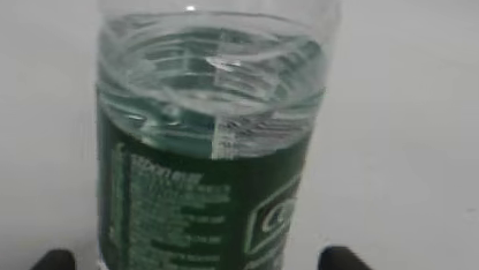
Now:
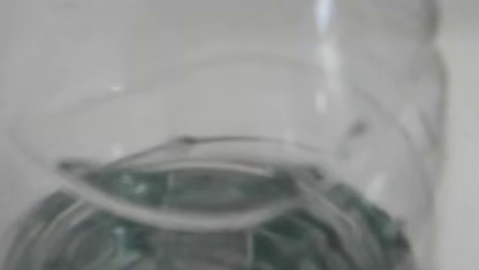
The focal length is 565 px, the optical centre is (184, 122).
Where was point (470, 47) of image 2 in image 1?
out of view
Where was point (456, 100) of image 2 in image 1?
out of view
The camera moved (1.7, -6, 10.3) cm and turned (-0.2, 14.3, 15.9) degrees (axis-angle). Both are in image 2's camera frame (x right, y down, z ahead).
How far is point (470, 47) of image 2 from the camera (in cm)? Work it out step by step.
Same point in image 1: out of view, so can't triangulate
Depth by eye ≈ 35.3 cm
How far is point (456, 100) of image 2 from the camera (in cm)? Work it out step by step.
Same point in image 1: out of view, so can't triangulate
Depth by eye ≈ 30.0 cm
